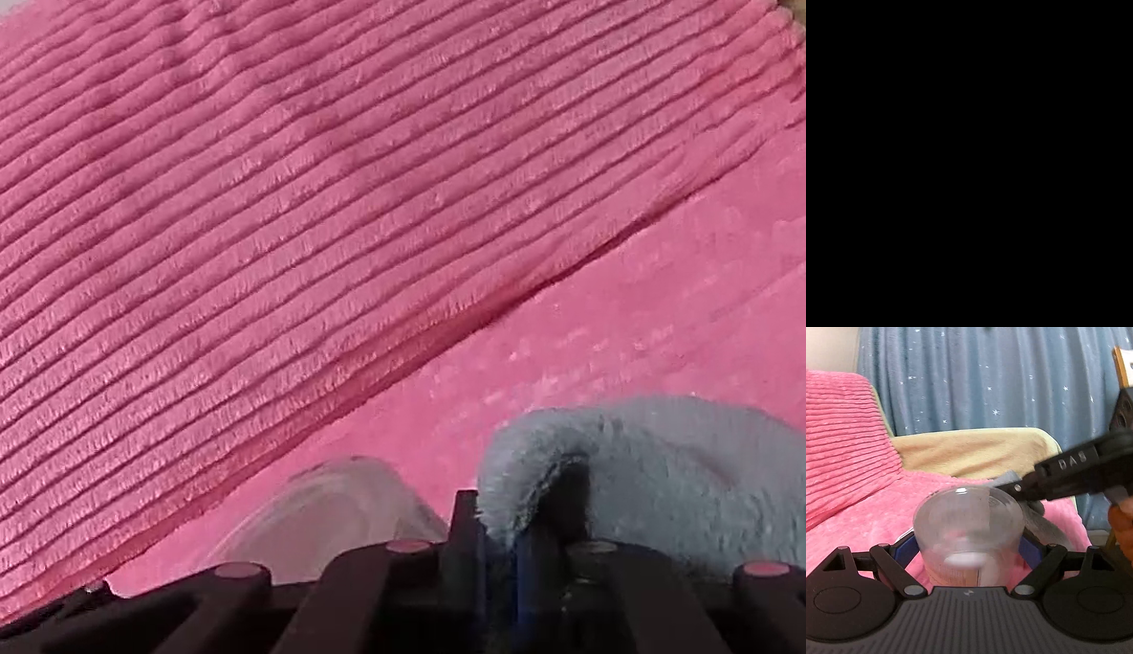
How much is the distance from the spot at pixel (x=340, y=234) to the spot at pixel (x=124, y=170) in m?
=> 0.156
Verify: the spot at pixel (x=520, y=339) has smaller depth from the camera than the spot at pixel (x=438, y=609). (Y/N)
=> N
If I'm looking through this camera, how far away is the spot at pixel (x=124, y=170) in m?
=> 0.508
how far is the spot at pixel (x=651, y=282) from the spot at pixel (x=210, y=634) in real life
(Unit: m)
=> 0.400
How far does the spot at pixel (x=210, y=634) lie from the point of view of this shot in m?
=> 0.074
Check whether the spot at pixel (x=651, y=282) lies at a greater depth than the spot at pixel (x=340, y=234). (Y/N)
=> N
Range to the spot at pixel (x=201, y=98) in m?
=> 0.511
